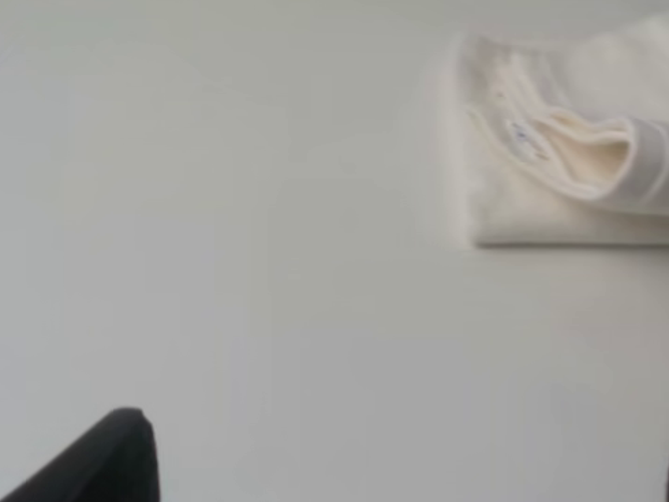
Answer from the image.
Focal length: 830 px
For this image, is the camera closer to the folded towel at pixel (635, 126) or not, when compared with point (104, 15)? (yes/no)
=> yes
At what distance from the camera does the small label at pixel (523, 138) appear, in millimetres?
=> 485 millimetres or so.
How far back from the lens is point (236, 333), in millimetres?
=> Approximately 441 millimetres.
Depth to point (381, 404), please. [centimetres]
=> It's roughly 41.5 centimetres from the lens.
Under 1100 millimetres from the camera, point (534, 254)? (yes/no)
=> yes
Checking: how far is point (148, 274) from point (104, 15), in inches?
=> Just about 9.3 inches.
